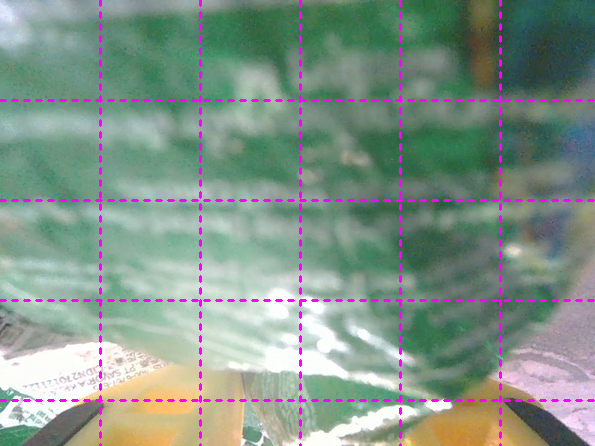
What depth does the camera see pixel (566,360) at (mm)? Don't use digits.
seventy-six millimetres

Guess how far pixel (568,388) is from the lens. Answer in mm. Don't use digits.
eighty millimetres

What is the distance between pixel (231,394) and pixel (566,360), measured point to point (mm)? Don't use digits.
seventy millimetres

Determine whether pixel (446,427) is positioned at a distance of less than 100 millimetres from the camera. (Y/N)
Y

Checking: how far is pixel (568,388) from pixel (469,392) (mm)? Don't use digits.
thirty-five millimetres

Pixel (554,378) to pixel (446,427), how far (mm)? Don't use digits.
thirty-nine millimetres

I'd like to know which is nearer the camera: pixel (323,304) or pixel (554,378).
pixel (323,304)

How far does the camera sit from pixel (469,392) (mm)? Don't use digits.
sixty-four millimetres

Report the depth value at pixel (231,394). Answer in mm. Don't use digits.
sixty-nine millimetres

